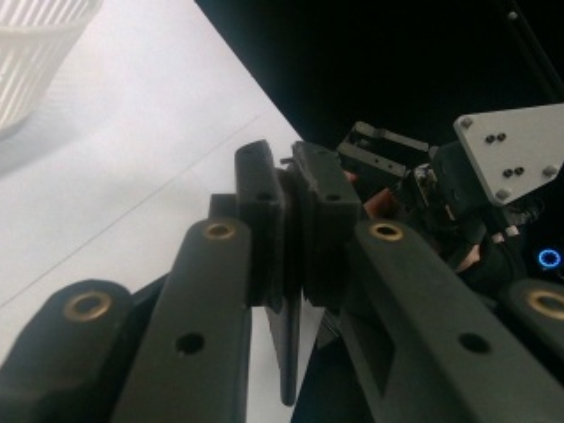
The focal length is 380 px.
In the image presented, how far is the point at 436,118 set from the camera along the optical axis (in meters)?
1.126

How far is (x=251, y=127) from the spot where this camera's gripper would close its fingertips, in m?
0.372

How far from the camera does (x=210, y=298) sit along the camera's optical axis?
62 mm

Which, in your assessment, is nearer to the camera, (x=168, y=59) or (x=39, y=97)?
(x=39, y=97)

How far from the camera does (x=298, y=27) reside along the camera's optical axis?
42.98 inches

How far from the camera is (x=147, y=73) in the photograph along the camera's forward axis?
1.187 feet

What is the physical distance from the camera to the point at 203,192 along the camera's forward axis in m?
0.345

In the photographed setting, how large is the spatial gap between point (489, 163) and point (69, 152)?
0.269 metres

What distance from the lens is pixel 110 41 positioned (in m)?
0.342

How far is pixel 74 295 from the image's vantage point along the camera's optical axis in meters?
0.061

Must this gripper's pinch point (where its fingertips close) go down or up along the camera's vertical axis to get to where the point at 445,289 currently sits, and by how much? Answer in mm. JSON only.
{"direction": "down", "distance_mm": 17}

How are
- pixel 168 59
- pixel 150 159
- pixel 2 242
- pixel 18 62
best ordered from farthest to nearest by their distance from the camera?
pixel 168 59 > pixel 150 159 > pixel 2 242 > pixel 18 62

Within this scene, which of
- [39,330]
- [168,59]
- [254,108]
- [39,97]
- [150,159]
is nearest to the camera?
[39,330]

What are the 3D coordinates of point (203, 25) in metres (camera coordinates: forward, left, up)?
(0.496, 0.104, 0.245)

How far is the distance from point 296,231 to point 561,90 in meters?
1.227

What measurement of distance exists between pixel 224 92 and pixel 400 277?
0.429 meters

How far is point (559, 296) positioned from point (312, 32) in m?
1.153

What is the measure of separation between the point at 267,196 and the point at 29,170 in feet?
0.681

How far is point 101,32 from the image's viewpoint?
34.0 centimetres

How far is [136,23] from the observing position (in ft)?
1.271

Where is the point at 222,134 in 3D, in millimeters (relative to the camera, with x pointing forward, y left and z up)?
(412, 65, 83)

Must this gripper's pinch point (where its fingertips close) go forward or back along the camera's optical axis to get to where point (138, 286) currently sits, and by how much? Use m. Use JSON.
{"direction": "forward", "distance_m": 0.142}

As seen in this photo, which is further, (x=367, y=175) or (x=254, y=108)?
(x=254, y=108)

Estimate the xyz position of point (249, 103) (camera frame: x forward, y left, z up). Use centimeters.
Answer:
(49.3, 4.3, 14.0)

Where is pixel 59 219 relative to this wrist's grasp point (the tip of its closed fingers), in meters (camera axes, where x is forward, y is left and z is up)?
(0.121, 0.136, -0.010)

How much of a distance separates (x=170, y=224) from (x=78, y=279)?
0.087 m

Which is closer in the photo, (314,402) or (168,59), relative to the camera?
(314,402)
